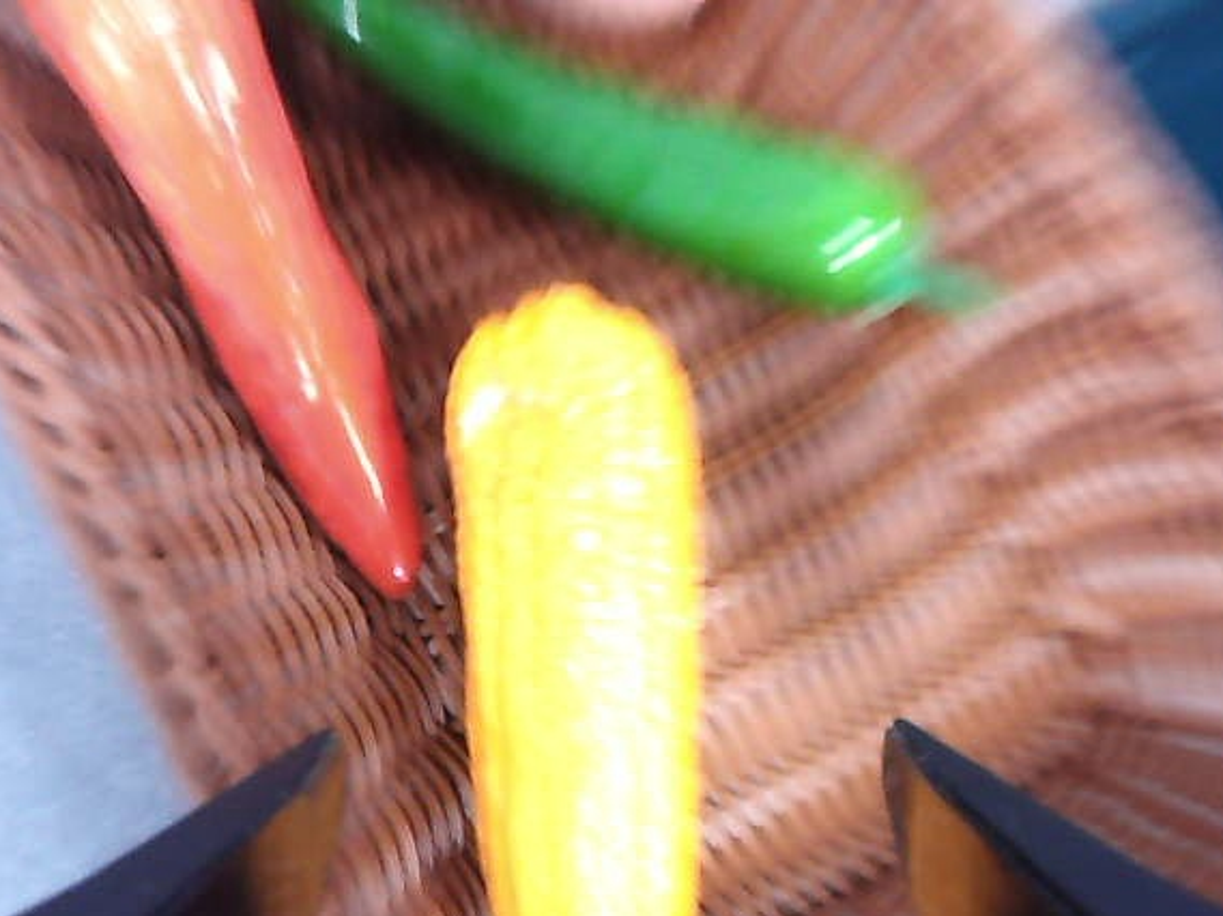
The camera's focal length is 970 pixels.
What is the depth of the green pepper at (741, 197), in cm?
20.9
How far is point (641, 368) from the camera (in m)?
0.183
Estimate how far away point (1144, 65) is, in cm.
24.2
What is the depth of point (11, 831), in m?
0.229
